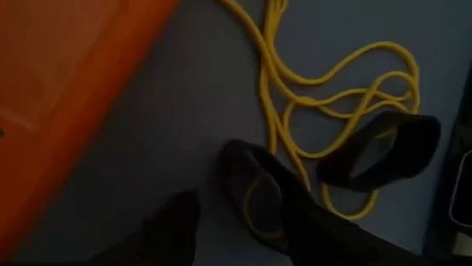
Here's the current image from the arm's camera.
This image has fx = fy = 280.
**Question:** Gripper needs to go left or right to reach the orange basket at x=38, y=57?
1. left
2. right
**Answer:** 1.

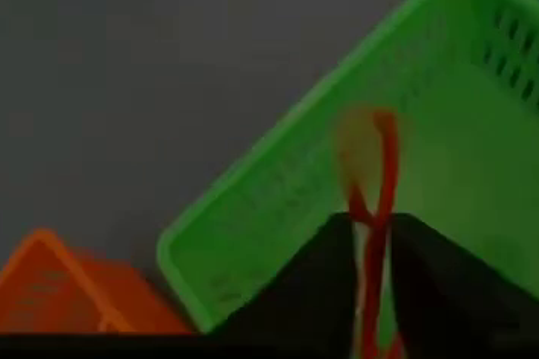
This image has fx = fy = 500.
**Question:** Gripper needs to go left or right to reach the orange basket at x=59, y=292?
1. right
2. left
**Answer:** 2.

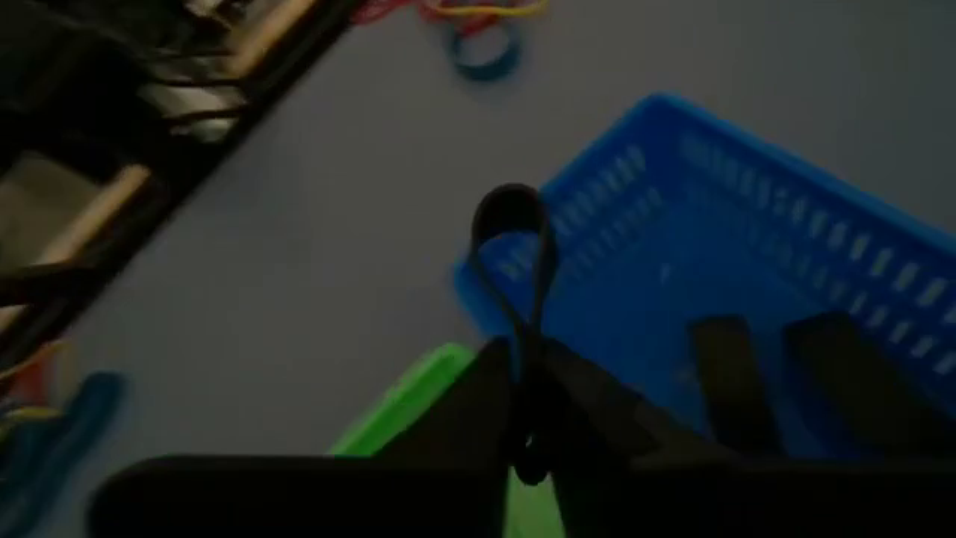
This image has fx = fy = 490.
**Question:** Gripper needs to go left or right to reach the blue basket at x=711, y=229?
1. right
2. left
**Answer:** 1.

